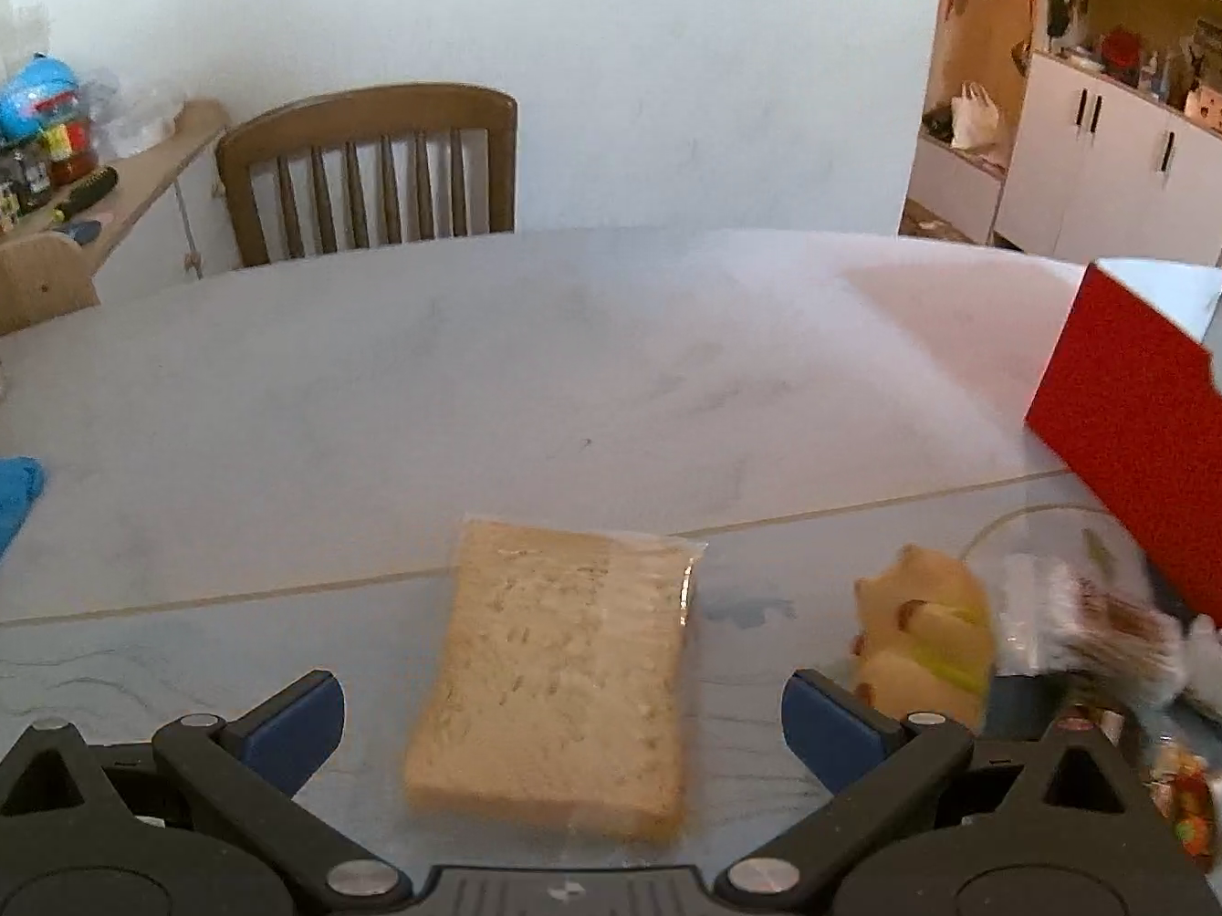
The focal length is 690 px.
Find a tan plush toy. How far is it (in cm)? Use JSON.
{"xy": [924, 648], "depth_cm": 18.0}
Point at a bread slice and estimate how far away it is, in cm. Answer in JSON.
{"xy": [553, 718], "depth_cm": 18.6}
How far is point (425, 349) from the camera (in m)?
0.358
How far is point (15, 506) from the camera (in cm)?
26.7
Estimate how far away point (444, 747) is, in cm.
18.0
